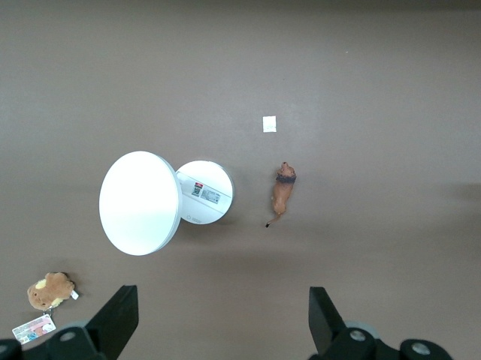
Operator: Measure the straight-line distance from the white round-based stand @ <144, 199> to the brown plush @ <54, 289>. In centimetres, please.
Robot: Roughly 39.1 centimetres
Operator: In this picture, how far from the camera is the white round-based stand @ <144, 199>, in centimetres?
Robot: Roughly 31.7 centimetres
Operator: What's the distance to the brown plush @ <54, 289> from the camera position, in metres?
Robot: Roughly 0.550 metres
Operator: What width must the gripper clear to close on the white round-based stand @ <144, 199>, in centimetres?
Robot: Roughly 9.2 centimetres
